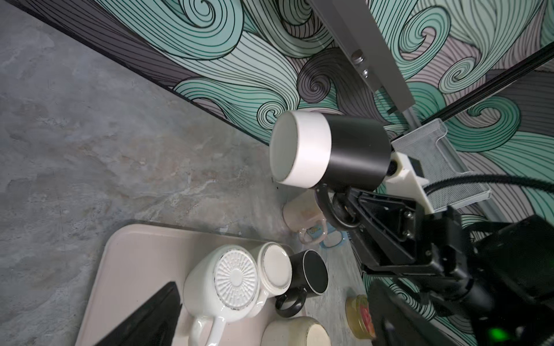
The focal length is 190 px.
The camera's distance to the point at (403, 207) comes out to two hundred one millimetres.
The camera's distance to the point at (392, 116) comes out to seven hundred seven millimetres.
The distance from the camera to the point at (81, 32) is three hundred ninety-two millimetres.
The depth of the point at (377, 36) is three hundred twenty-seven millimetres.
